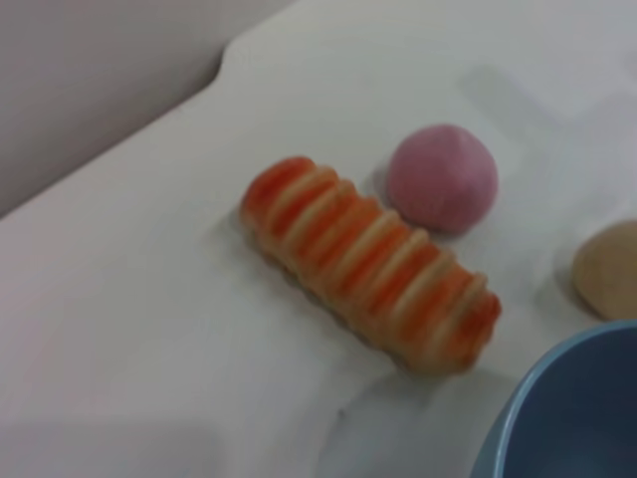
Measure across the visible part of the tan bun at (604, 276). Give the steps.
True size ≈ 4.8 cm
Endpoints: (604, 229), (604, 318)
Apparent size = 318 - 229 = 89 px
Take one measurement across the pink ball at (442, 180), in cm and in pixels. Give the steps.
True size ≈ 6.3 cm
Endpoints: (403, 141), (481, 219)
Apparent size = sqrt((481 - 403)^2 + (219 - 141)^2) = 110 px
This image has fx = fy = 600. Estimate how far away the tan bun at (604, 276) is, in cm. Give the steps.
Distance = focal length * true size / apparent size = 600 * 4.8 / 89 = 32.4 cm
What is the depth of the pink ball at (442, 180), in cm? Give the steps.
Distance = focal length * true size / apparent size = 600 * 6.3 / 110 = 34.4 cm
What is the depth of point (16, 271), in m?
0.298
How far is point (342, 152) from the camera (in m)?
0.386
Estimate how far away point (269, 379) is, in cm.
28.2
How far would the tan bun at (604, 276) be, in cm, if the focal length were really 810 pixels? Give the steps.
Distance = focal length * true size / apparent size = 810 * 4.8 / 89 = 43.7 cm
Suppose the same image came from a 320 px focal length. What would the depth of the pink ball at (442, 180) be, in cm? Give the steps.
Distance = focal length * true size / apparent size = 320 * 6.3 / 110 = 18.3 cm
